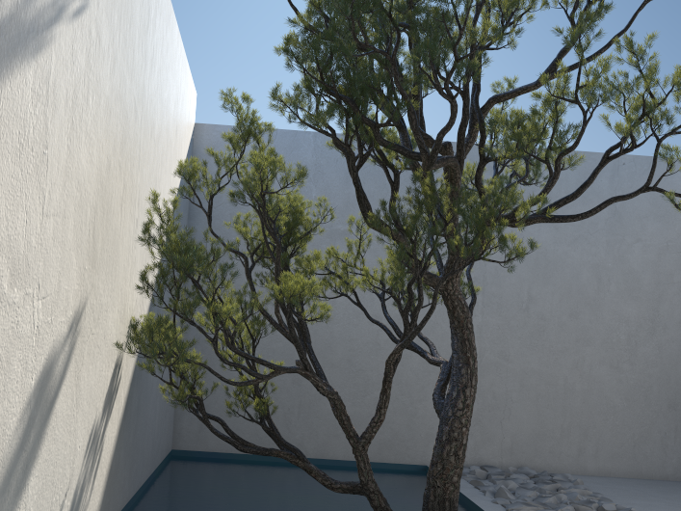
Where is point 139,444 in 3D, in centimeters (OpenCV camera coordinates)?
(-121, 114, 499)

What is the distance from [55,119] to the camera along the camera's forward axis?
106 inches

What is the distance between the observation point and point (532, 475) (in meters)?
6.81

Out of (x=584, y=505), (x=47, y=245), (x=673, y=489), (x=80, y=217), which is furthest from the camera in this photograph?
(x=673, y=489)

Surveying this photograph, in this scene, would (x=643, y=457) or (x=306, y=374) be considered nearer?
(x=306, y=374)

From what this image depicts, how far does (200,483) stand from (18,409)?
3.47 m

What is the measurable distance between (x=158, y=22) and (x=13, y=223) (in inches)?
110

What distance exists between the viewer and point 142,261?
4700mm

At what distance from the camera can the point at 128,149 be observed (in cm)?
407

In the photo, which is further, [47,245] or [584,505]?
[584,505]

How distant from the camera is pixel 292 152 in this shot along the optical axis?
7.29 metres

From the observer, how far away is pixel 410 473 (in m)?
6.91

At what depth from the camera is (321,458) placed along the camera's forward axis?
23.2 feet

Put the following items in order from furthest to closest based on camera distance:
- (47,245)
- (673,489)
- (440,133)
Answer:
1. (673,489)
2. (440,133)
3. (47,245)

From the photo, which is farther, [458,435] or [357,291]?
[357,291]

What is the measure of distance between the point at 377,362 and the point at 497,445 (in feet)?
4.08

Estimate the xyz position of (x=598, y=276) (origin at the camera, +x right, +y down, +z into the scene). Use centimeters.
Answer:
(220, 18, 742)

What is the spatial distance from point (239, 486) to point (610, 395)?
3.41 meters

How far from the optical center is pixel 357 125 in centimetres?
370

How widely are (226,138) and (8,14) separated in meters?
2.25

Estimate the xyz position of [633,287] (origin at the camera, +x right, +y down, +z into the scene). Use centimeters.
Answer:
(249, 28, 744)

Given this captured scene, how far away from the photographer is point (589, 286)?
740 cm

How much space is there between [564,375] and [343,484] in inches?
142
